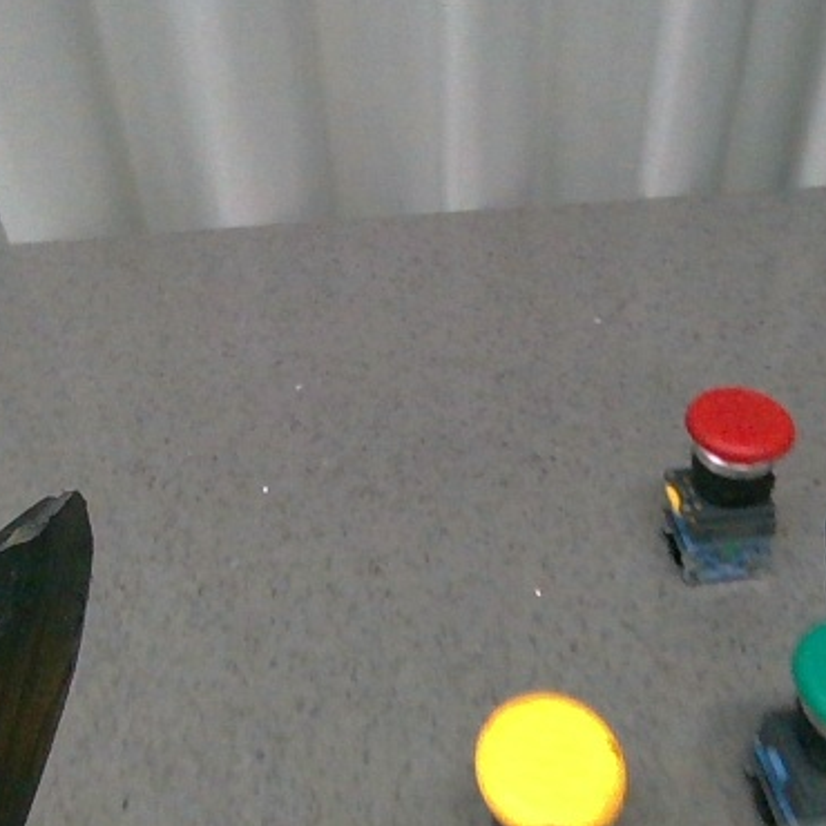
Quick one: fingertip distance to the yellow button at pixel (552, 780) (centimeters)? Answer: 16.0
